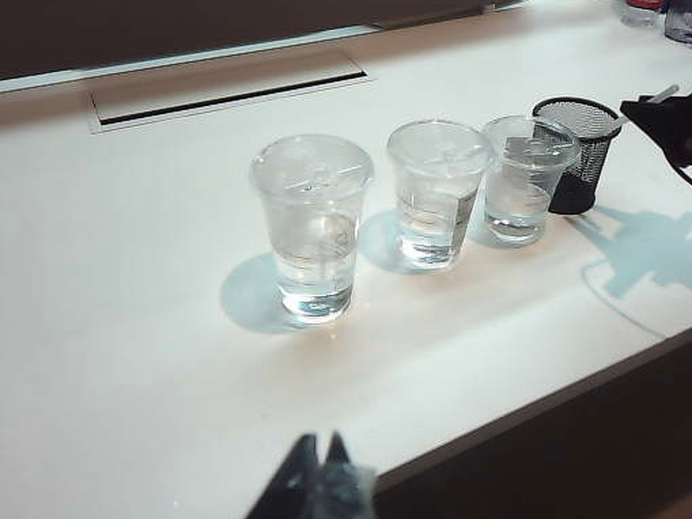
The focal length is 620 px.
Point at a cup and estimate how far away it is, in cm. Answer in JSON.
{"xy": [310, 180], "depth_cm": 46.5}
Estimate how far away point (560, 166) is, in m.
0.575
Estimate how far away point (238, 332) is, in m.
0.536
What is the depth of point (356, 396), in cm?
49.1
